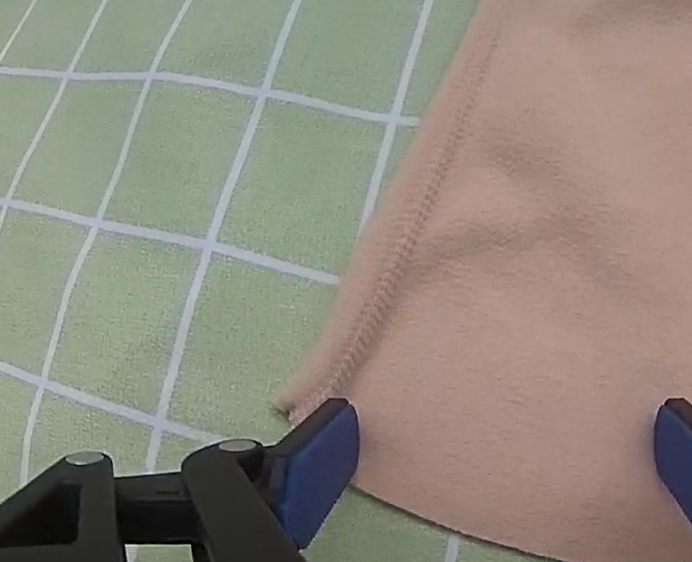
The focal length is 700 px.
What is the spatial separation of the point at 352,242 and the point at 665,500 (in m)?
0.098

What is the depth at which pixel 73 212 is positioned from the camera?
19.5cm

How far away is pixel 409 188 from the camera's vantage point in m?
0.178

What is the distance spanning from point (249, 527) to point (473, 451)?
0.274ft

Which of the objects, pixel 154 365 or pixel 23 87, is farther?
pixel 23 87

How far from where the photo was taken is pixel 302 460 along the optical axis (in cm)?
11.5

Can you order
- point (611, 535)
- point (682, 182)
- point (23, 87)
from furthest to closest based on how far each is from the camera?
point (23, 87)
point (682, 182)
point (611, 535)

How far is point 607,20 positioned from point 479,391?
0.111m

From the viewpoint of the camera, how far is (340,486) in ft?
0.432

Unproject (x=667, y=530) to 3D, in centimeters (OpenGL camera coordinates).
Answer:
(6.9, -5.7, -13.7)

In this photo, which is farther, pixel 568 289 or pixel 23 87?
pixel 23 87

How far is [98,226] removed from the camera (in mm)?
191

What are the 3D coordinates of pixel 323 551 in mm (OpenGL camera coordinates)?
(-7, -63, -155)

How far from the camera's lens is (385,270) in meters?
0.173

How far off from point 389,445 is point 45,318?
10.3 cm

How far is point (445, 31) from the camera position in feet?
0.619

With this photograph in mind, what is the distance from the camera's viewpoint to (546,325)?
0.161 meters

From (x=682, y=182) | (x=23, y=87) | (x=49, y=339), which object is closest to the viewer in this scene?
(x=682, y=182)

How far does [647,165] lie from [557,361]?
5.7 cm

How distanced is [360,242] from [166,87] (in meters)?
0.079

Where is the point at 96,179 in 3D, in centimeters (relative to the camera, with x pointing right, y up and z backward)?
(-7.5, 2.9, -19.6)

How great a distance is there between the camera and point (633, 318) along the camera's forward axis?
156mm

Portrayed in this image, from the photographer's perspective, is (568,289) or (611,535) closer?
(611,535)
